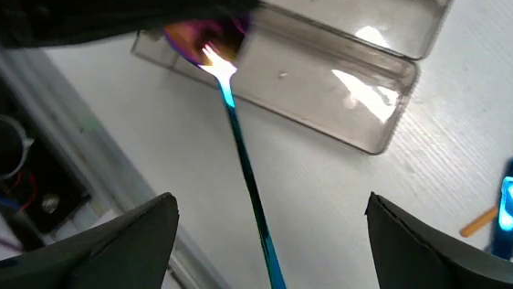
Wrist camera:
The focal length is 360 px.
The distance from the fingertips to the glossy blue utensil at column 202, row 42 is 7 centimeters.
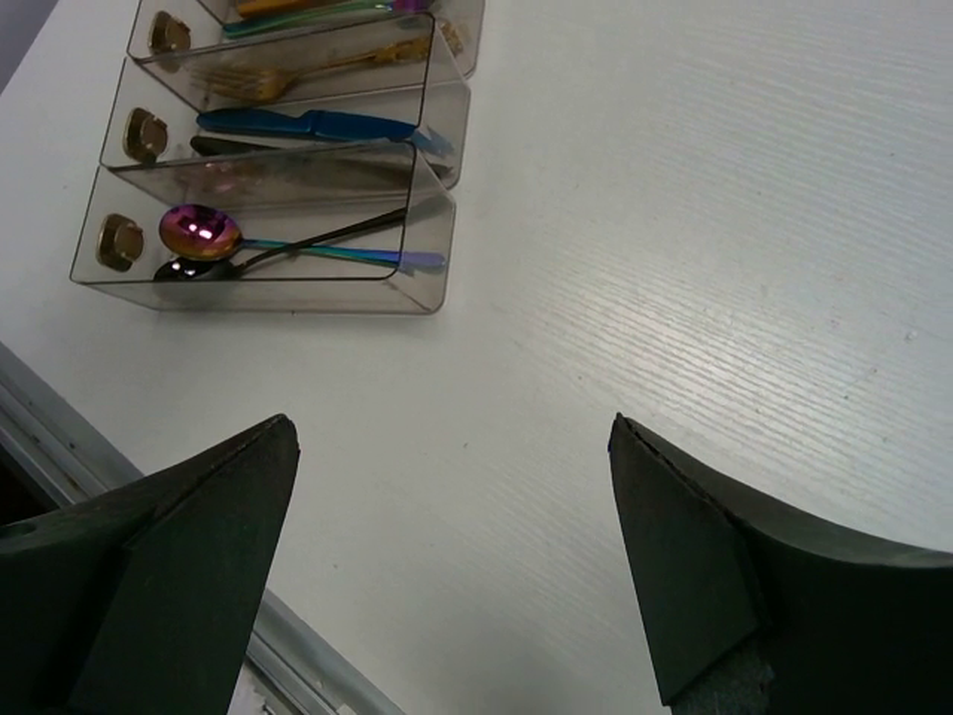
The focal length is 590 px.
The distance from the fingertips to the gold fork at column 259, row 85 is 37 centimeters.
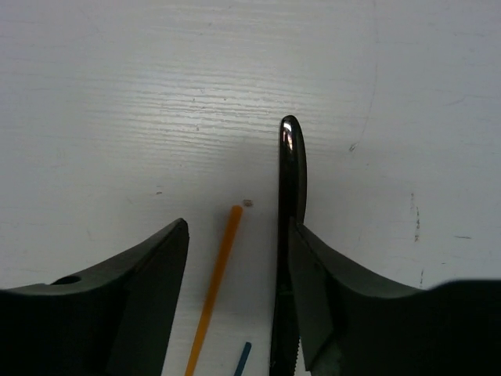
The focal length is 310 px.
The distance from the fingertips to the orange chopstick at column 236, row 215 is 5 centimeters.
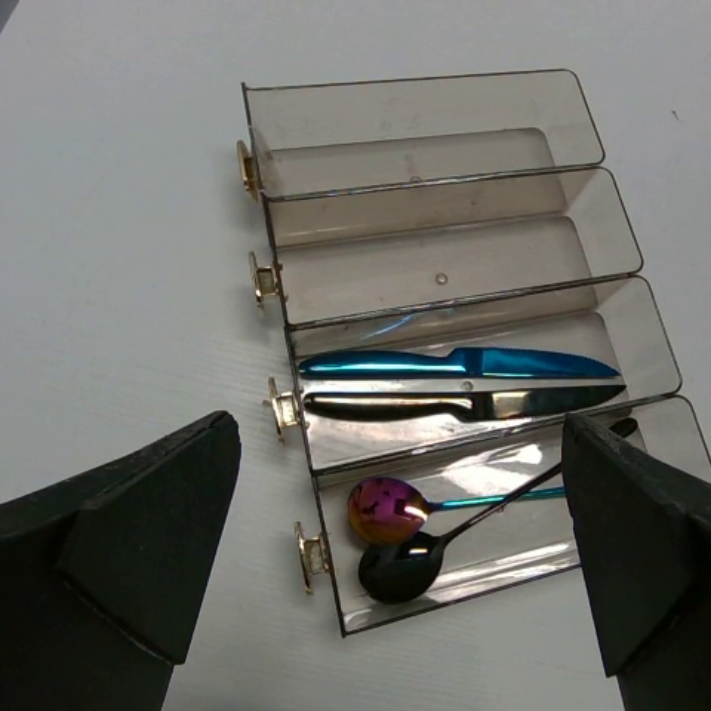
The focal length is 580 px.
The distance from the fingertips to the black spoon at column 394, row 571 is 20 centimeters.
